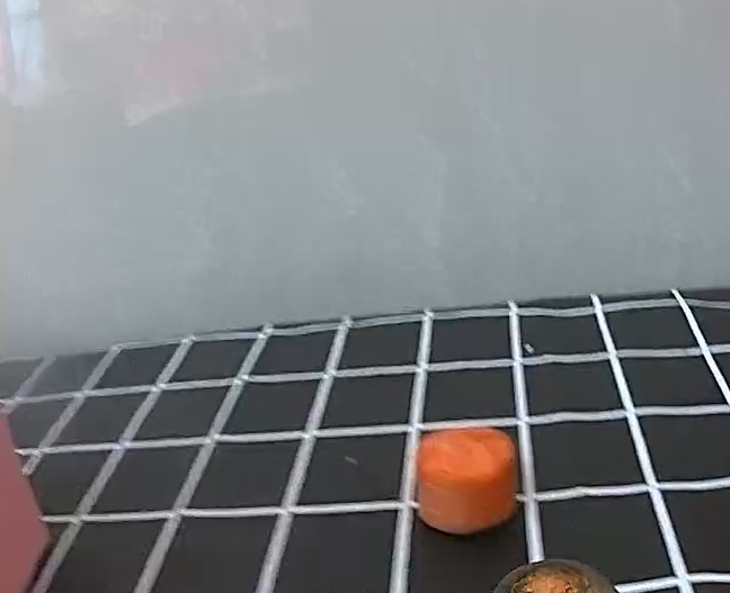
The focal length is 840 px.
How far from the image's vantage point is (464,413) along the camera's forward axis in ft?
1.012

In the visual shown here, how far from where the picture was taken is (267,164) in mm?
426

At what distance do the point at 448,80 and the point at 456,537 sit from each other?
23.9 cm

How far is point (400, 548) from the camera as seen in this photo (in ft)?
0.791

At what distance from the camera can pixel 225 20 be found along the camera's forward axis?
15.89 inches

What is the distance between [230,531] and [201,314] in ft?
0.688

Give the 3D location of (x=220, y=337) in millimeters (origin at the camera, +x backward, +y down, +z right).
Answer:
(-412, 18, -72)

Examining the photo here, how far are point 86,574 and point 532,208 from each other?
0.905 ft

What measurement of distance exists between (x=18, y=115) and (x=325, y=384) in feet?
0.784

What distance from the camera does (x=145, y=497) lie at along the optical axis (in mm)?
287

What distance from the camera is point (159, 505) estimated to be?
0.923 feet

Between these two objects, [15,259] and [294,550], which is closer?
[294,550]

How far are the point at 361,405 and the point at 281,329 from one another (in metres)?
0.093

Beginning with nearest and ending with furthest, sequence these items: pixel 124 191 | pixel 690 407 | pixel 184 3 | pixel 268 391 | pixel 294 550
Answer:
pixel 294 550 → pixel 690 407 → pixel 268 391 → pixel 184 3 → pixel 124 191

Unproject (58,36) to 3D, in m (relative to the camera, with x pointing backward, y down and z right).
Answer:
(-0.413, -0.140, -0.167)

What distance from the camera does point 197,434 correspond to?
1.065 ft

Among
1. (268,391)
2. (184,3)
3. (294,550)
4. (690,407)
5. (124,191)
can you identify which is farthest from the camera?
(124,191)

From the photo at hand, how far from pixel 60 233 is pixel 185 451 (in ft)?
0.644

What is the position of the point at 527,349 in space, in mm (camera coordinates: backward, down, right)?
(-350, 22, 69)

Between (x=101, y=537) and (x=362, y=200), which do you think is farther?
(x=362, y=200)

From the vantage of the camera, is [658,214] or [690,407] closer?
[690,407]

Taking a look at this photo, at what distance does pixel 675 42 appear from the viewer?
1.250ft

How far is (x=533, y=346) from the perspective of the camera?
13.87 inches
